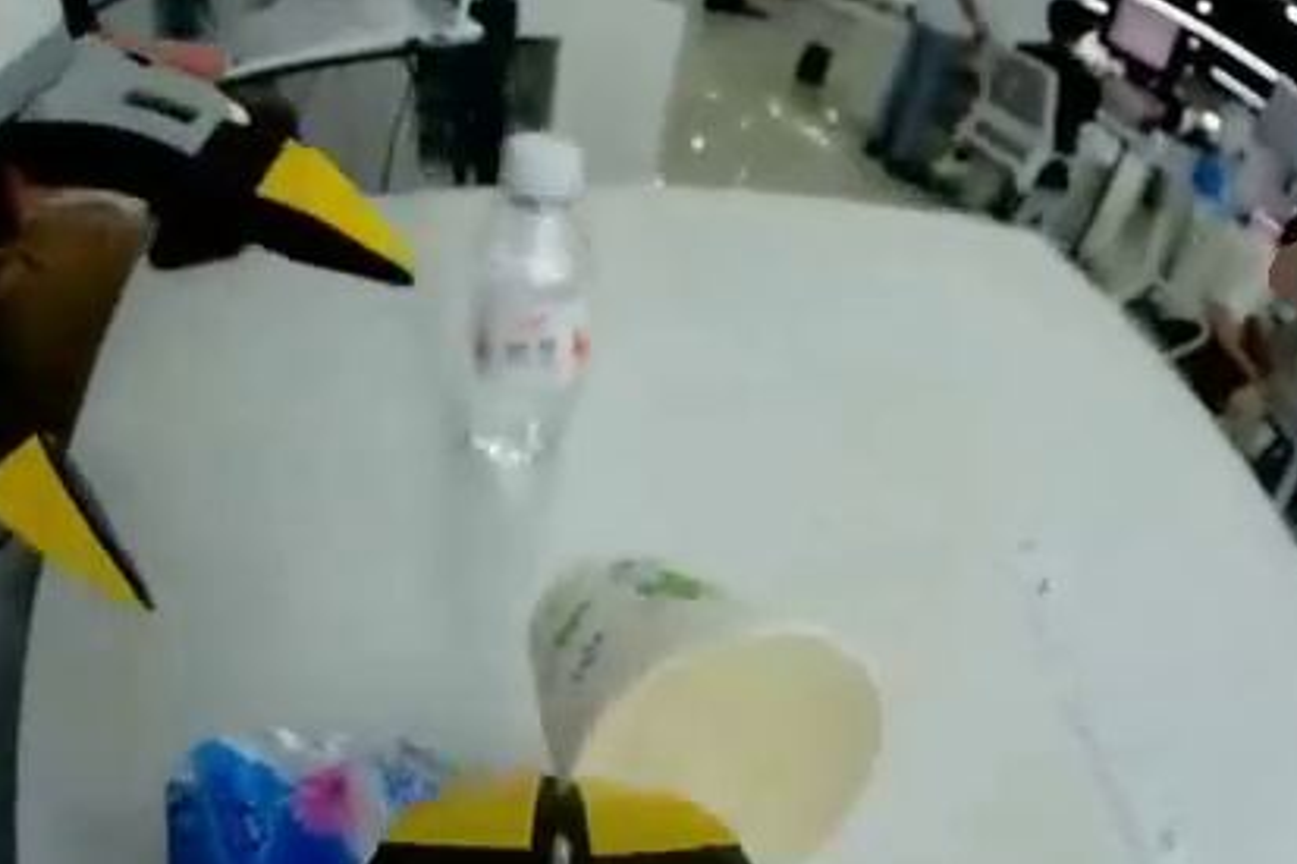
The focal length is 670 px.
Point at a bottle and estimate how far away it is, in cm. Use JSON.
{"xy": [529, 271], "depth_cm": 28.2}
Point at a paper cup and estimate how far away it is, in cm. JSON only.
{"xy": [705, 702], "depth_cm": 11.4}
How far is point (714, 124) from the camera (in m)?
3.091
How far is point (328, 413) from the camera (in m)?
0.387
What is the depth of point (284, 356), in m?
0.417
